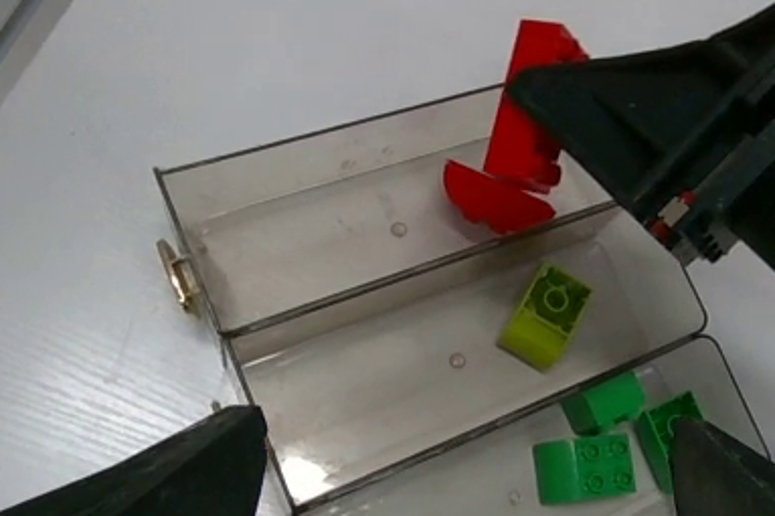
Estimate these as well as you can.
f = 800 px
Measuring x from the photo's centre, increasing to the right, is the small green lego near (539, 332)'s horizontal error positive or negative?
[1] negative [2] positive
2
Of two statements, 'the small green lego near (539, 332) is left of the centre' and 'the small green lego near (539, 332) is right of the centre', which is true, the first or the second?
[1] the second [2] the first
1
